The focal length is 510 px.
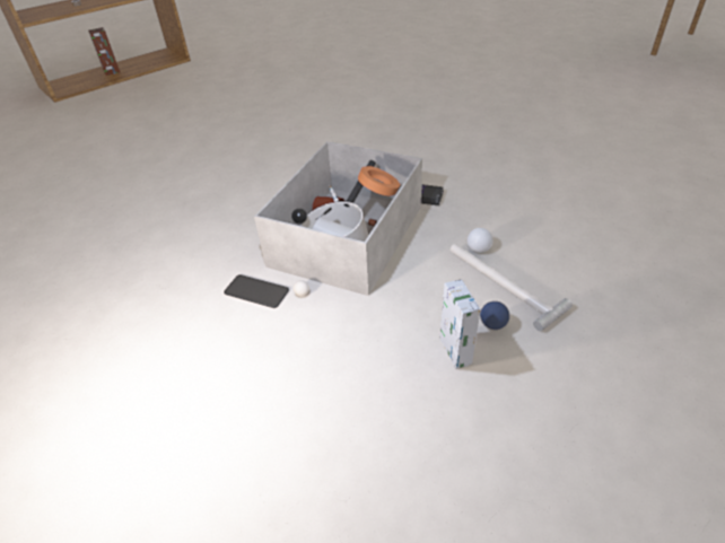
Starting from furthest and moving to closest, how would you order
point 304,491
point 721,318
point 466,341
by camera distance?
point 721,318 > point 466,341 > point 304,491

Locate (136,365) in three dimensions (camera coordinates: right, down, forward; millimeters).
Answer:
(-507, 209, 1151)

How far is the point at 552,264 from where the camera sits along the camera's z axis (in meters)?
1.330

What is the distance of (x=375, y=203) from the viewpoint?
156.1 centimetres

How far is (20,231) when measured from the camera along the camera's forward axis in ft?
5.054

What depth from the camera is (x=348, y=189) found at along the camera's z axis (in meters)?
1.602

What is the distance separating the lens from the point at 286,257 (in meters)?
1.311

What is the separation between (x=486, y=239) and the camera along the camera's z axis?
4.369ft

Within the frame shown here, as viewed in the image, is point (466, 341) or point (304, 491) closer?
point (304, 491)

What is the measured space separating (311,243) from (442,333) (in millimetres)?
378

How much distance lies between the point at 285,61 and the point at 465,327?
6.361 ft

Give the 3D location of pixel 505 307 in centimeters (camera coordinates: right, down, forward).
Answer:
(32.1, 8.1, 114.6)

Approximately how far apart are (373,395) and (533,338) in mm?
391

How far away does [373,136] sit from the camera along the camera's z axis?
188.3cm

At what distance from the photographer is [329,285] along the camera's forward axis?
4.302ft

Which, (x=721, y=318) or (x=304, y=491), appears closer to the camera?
(x=304, y=491)

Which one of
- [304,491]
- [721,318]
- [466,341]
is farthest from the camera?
[721,318]

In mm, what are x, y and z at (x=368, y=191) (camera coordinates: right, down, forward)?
(20, -248, 1574)

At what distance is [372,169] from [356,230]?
0.708ft

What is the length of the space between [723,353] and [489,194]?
0.738 metres

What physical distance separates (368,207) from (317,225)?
288 mm

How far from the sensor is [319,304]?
1263 mm
